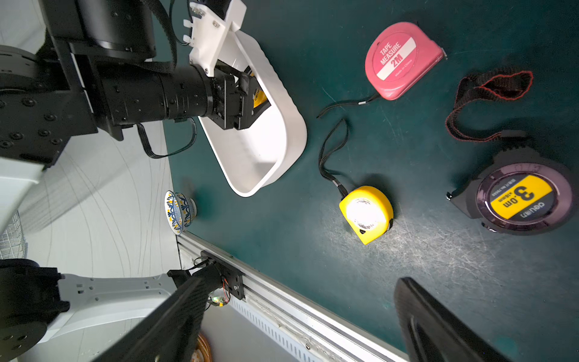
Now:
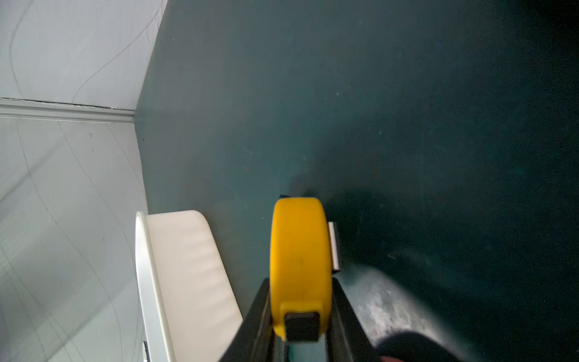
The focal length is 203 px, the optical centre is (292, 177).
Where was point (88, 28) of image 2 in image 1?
out of view
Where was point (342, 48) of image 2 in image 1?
out of view
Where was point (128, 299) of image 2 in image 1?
[147, 171]
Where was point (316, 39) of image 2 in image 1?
out of view
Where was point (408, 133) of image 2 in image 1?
out of view
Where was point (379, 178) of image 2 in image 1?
out of view
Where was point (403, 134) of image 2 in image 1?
out of view
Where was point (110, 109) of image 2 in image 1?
out of view
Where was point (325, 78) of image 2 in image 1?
out of view
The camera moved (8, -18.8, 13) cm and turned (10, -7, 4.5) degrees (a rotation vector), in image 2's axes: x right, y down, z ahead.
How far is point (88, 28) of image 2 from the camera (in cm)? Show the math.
In image 1: out of view, so can't triangulate
Estimated depth ≈ 35.2 cm
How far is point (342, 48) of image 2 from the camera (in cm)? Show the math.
In image 1: out of view, so can't triangulate
Estimated depth ≈ 10.6 cm
